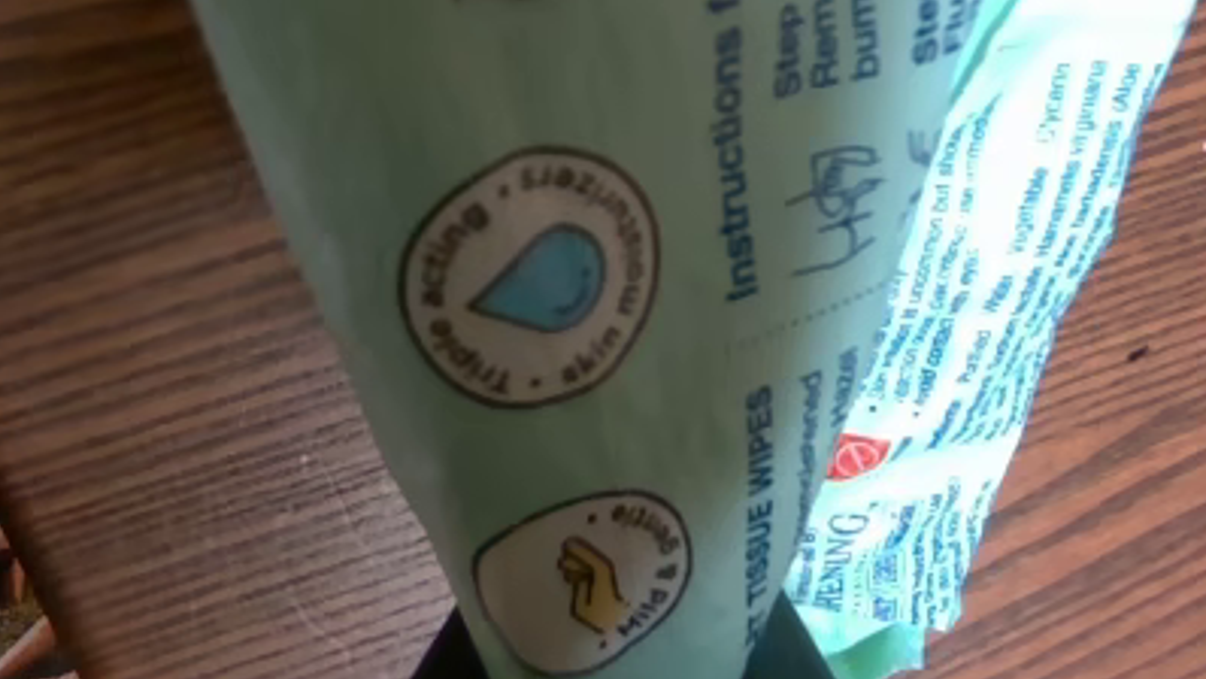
What does the small printed label at (x=586, y=574) measure across? (Unit: cm) Tell me briefly.
The small printed label at (x=586, y=574) has a width of 1.4 cm.

The small printed label at (x=586, y=574) is how far from the camera? (Unit: cm) Tell me briefly.
The small printed label at (x=586, y=574) lies at roughly 6.4 cm from the camera.

